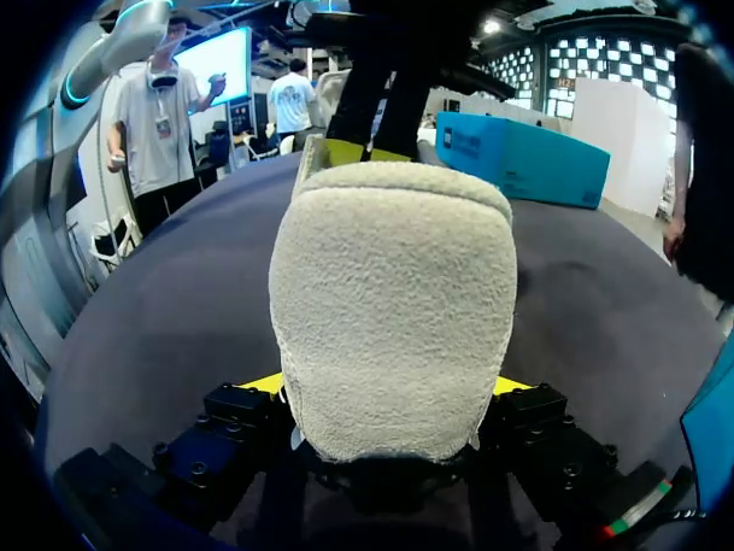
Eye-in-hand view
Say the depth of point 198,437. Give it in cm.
Estimated at 5.1 cm.

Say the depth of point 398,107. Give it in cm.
Estimated at 11.2 cm.

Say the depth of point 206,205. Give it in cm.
Estimated at 42.9 cm.

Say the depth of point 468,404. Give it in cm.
Estimated at 5.8 cm.

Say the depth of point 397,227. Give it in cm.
Estimated at 5.4 cm.

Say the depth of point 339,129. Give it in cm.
Estimated at 11.3 cm.

